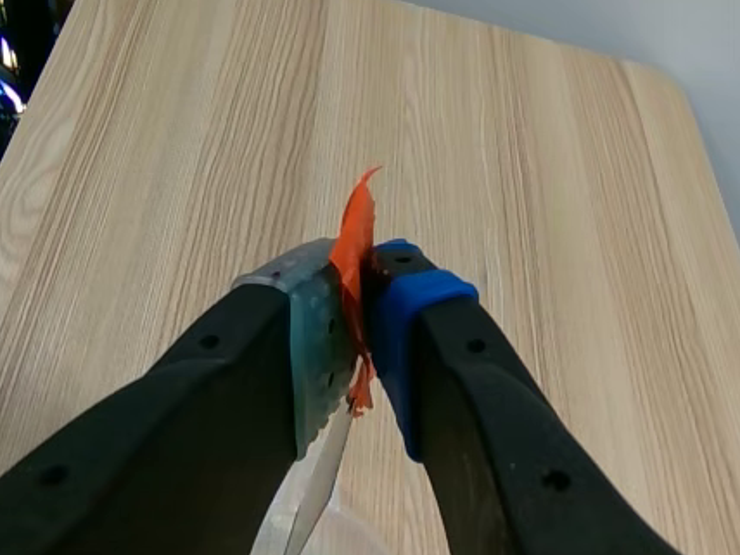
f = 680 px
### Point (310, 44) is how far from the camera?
23.9 inches

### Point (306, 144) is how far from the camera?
21.5 inches

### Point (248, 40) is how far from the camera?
23.3 inches

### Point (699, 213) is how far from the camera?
24.3 inches

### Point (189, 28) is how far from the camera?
22.9 inches

